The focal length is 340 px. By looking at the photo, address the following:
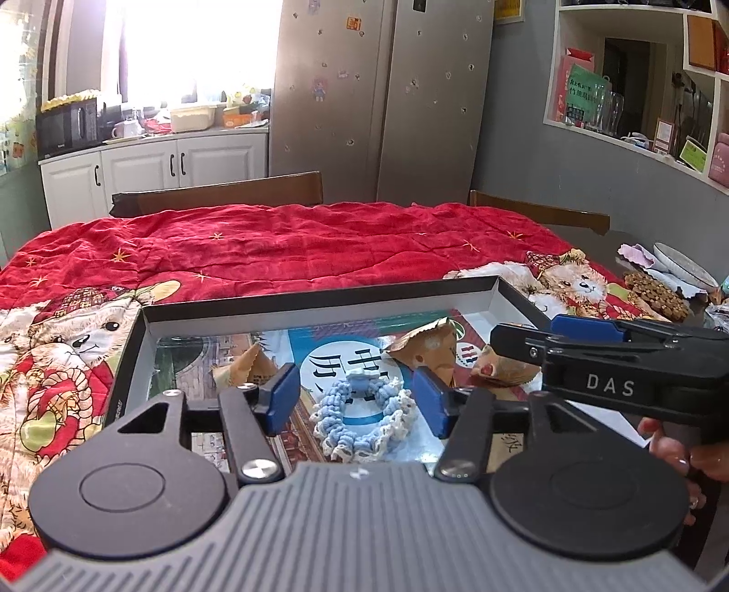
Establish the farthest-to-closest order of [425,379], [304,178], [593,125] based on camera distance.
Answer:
[593,125], [304,178], [425,379]

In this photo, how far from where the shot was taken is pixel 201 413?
0.085 m

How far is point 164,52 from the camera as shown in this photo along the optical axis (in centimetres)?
142.1

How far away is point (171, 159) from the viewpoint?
1392 mm

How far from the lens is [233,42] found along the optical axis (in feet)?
4.956

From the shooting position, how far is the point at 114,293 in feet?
0.933

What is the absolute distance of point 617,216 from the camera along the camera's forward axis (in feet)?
2.712

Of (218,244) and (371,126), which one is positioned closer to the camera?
(218,244)

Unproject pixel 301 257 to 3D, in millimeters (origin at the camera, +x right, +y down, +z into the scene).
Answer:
(-67, -37, 384)

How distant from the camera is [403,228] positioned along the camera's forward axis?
19.32 inches

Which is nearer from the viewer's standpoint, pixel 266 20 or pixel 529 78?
pixel 529 78

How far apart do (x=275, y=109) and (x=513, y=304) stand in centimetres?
117.1

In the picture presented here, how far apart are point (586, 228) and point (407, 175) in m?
0.834

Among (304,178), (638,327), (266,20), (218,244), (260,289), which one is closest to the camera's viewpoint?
(638,327)

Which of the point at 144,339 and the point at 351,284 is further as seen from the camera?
the point at 351,284

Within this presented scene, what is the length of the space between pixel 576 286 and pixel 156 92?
2260mm

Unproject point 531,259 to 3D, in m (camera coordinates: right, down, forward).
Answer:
(0.247, -0.043, 0.443)

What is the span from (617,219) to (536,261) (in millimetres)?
707

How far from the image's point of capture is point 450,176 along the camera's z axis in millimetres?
1436

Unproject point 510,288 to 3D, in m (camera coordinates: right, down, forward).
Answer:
(0.141, -0.001, 0.297)

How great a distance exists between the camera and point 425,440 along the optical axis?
7.46 inches

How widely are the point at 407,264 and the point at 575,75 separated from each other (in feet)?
3.669

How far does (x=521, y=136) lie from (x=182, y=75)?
189.0 cm
